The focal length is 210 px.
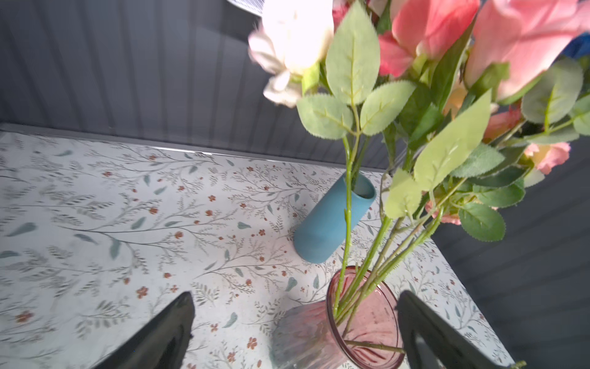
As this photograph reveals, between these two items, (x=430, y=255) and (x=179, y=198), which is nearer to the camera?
(x=179, y=198)

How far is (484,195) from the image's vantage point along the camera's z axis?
195 mm

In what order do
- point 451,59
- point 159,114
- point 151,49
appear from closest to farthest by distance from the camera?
point 451,59 → point 151,49 → point 159,114

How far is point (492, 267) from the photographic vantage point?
1.994ft

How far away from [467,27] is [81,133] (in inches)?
27.88

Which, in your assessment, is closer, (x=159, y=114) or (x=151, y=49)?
(x=151, y=49)

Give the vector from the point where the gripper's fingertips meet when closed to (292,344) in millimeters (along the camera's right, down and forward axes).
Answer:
(-4, 169, 208)

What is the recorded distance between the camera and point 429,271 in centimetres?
61.5

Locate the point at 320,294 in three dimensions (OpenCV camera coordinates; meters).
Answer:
(0.056, 0.224, 0.449)

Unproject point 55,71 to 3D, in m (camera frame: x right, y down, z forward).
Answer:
(-0.474, -0.209, 0.408)

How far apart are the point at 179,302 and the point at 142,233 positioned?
0.396 m

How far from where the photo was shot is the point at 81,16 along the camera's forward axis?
1.197 feet

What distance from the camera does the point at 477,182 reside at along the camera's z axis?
7.49 inches

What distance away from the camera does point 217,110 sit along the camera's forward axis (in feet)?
1.781

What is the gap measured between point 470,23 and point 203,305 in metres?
0.464

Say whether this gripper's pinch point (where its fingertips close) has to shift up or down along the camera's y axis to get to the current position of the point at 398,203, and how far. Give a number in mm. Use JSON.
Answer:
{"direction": "up", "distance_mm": 35}

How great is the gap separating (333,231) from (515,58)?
1.086 ft

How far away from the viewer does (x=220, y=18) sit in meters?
0.412

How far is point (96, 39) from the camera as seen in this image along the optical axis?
390mm

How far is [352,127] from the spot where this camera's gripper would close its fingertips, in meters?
0.137

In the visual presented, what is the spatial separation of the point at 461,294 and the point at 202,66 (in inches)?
35.26

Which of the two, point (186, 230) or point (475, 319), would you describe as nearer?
point (186, 230)

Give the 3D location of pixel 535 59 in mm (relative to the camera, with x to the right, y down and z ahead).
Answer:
(135, -66, 116)

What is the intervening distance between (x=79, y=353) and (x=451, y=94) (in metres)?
0.504

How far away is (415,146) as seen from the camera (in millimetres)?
175

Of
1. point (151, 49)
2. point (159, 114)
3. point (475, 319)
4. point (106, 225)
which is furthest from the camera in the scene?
point (475, 319)

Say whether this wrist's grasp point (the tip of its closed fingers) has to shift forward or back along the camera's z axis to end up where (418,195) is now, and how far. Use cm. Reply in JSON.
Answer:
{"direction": "forward", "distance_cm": 7.2}
